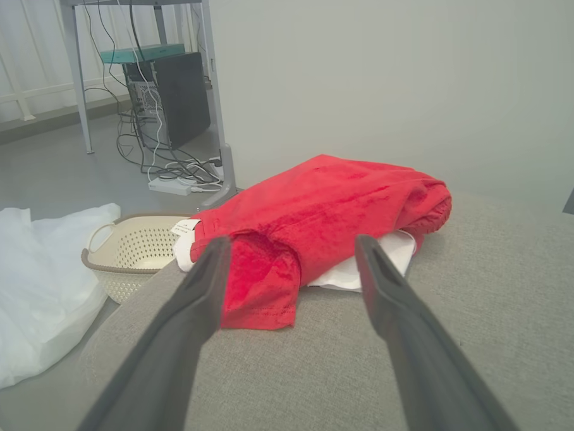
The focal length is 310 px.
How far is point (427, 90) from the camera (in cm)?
68.2
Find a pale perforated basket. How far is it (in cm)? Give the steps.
Position in the image: (134, 252)
Edge pixels: (97, 276), (172, 215)
Size in pixels = sqrt((172 - 97)^2 + (276 - 215)^2) = 97 px
Real size ≈ 25.0 cm
Depth = focal length * real size / size in pixels = 310 * 25.0 / 97 = 79.9 cm
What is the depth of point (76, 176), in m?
1.447
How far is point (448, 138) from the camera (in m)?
0.708
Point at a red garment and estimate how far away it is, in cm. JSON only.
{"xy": [294, 220], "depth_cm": 27.9}
